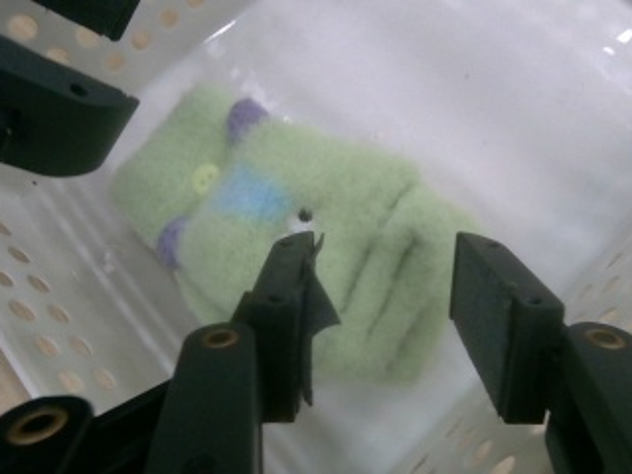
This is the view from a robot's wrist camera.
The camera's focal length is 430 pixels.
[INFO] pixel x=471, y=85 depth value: 18 centimeters
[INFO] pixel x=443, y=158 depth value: 18 centimeters
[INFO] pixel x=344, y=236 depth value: 13 centimeters
